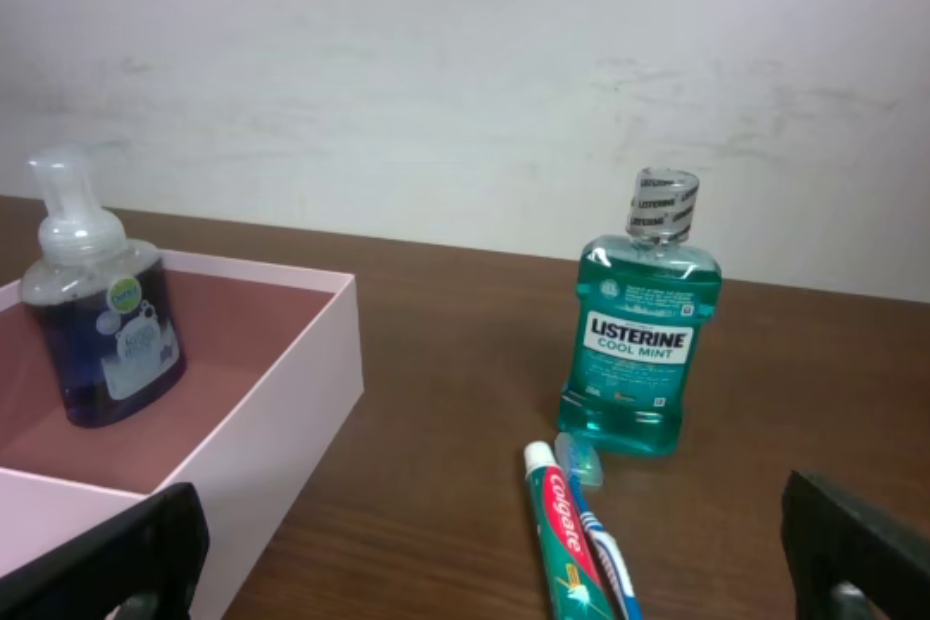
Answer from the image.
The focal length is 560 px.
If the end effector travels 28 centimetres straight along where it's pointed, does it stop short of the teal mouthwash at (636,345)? Nope.
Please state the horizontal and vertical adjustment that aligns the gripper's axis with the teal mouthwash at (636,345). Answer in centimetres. Right by 9.2 centimetres / down by 8.0 centimetres.
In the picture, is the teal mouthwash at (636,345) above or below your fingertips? Above.
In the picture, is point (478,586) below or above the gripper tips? Below.
